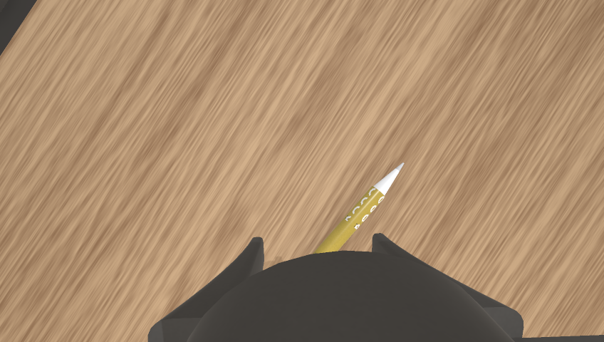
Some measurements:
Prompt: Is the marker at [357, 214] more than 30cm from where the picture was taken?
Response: no

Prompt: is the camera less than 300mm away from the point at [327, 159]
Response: yes

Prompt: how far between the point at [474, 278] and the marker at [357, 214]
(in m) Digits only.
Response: 0.099

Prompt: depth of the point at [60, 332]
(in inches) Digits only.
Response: 7.8

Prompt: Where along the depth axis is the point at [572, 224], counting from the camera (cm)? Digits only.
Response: 20.0

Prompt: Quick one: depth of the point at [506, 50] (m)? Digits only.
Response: 0.199

